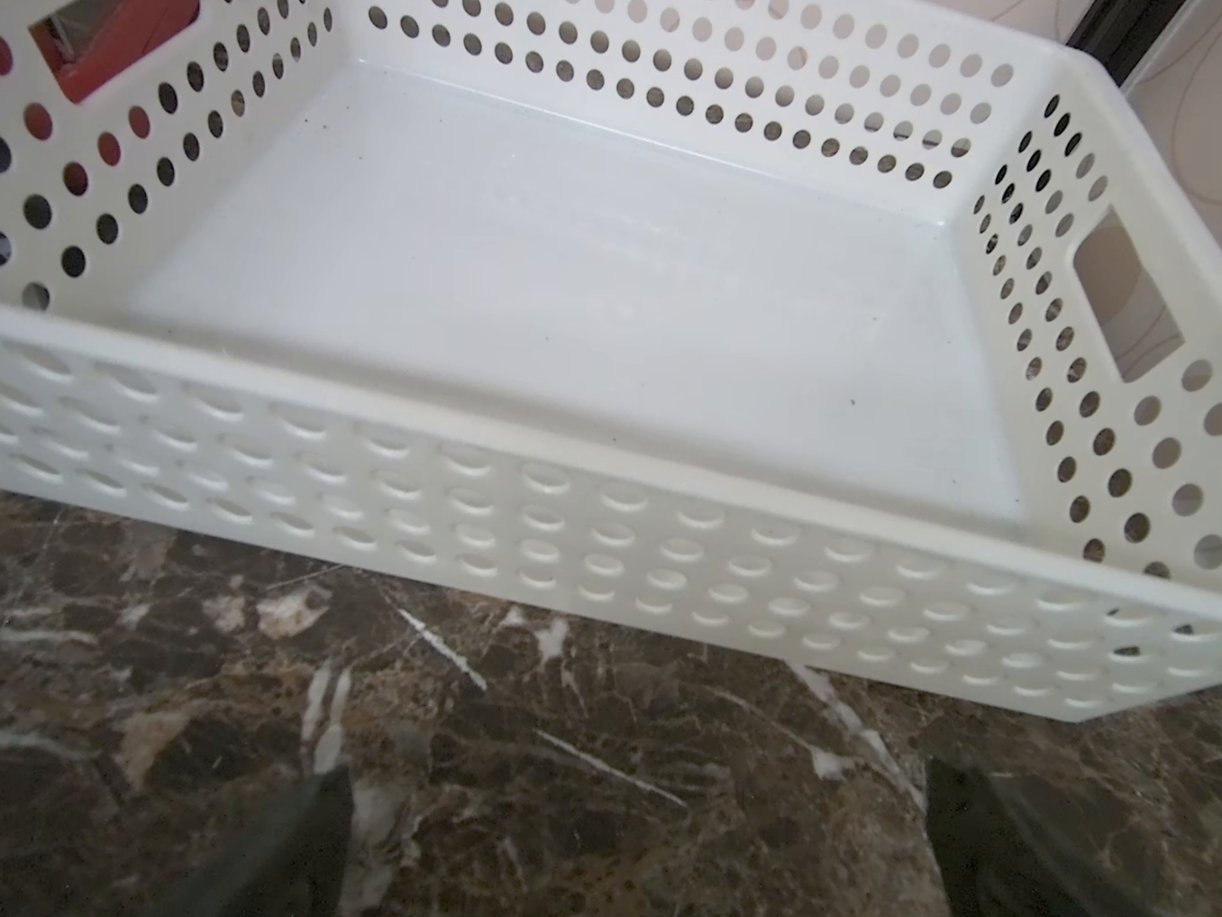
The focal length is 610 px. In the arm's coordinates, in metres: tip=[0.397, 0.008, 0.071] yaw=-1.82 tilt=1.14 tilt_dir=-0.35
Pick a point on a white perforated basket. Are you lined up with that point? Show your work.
White perforated basket: at (551, 277)
Spot straight below the gripper: (593, 853)
Error right in the image ≈ -0.028 m
Error up in the image ≈ 0.179 m
Image right, in the arm's axes = (cos(yaw), sin(yaw)) = (cos(-1.82), sin(-1.82)) = (-0.247, -0.969)
Image up, in the arm's axes = (-sin(yaw), cos(yaw)) = (0.969, -0.247)
Move = error right * image right + error up * image up = -0.028 * (-0.247, -0.969) + 0.179 * (0.969, -0.247) = (0.180, -0.017) m
Target = tip + move = (0.397, 0.008) + (0.180, -0.017) = (0.577, -0.009) m
Length of the move = sqrt(0.180^2 + (-0.017)^2) = 0.181 m
Lined up (within 0.02 m)? 0.181 >= 0.02, so no
